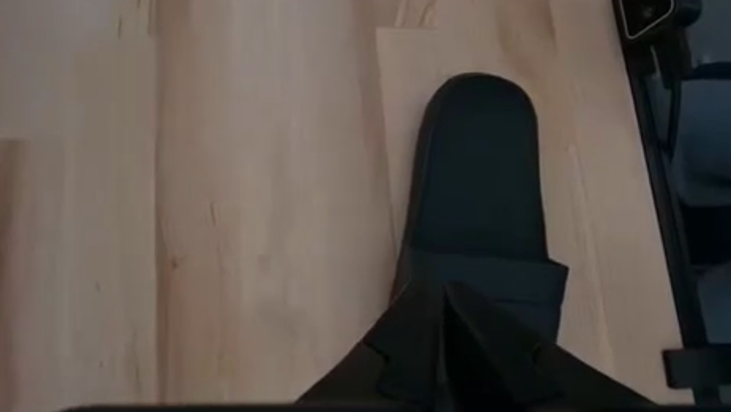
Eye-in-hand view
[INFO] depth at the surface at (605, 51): 39 centimeters.
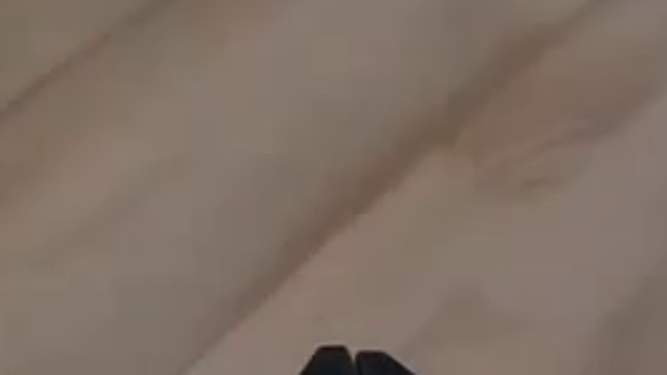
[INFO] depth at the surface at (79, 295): 31 centimeters.
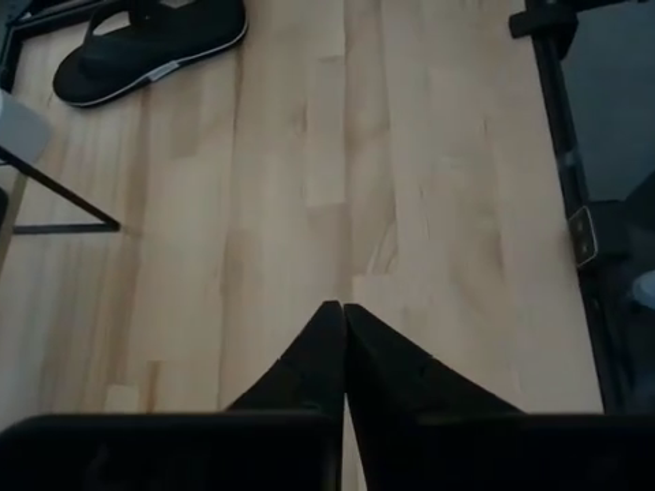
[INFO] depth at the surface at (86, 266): 52 centimeters.
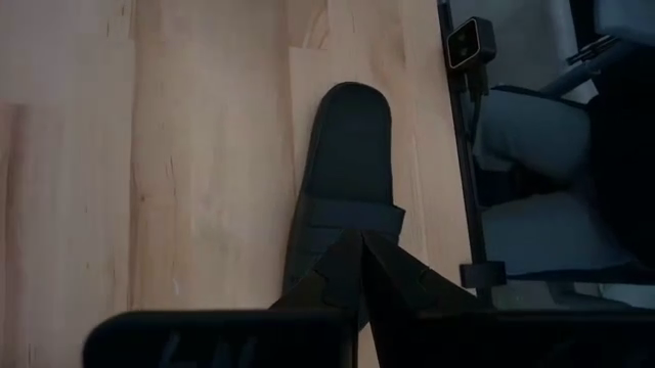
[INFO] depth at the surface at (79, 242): 25 centimeters.
